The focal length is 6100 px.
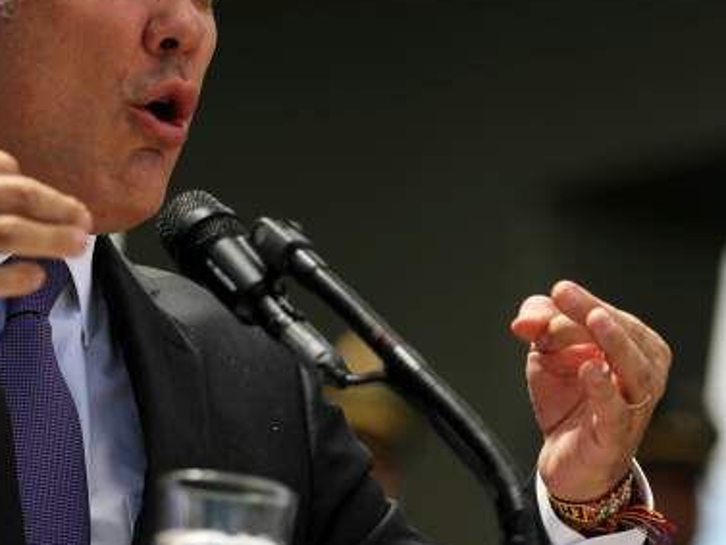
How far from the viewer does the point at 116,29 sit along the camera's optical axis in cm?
525

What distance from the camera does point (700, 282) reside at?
54.6 ft

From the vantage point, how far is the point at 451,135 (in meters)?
17.0

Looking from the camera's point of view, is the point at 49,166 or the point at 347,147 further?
the point at 347,147

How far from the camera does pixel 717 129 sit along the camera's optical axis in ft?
51.8

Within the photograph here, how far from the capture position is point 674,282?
16.6 meters

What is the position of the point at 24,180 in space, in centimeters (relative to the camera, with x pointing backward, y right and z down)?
(-399, -22, -6)

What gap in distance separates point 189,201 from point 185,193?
14cm

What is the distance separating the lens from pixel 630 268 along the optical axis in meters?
16.5

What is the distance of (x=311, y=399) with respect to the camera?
5555 millimetres

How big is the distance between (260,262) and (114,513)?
0.42m

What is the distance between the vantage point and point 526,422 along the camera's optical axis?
51.9 ft

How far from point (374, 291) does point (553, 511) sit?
12419 millimetres

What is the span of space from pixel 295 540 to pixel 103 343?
24 cm

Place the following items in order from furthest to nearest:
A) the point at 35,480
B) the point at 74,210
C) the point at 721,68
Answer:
the point at 721,68, the point at 35,480, the point at 74,210

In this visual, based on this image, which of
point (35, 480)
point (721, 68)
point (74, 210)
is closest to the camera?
point (74, 210)

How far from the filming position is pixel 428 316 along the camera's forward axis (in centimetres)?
1695

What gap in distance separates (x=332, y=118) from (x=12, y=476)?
1260 centimetres

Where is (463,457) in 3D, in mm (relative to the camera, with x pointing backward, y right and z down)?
(-4499, 74, 136)

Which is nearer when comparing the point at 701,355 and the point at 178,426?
the point at 178,426

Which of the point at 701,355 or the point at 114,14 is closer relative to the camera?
the point at 114,14

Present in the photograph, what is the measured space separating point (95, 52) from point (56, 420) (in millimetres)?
422

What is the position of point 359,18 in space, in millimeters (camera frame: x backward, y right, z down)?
(-17346, -11, -723)
